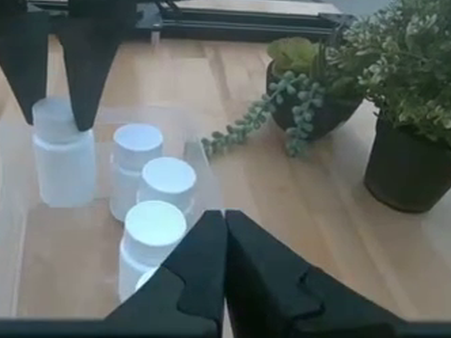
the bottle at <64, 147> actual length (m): 0.075
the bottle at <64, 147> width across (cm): 3.9
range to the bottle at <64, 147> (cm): 27.8
